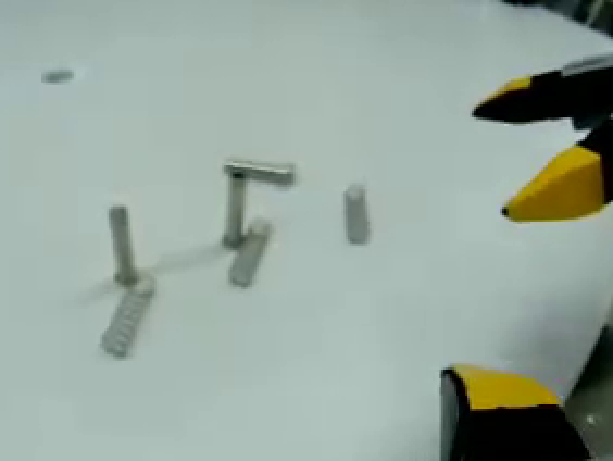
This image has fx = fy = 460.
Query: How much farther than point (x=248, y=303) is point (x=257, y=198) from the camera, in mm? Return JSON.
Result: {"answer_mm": 80}
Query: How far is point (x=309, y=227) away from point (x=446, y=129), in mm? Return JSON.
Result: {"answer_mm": 256}
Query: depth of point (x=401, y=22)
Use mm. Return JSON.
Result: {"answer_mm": 849}
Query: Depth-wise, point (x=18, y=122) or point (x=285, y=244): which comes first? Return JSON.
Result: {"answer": "point (x=285, y=244)"}
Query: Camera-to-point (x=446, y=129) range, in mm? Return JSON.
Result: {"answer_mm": 518}
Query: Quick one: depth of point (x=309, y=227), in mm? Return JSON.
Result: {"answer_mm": 357}
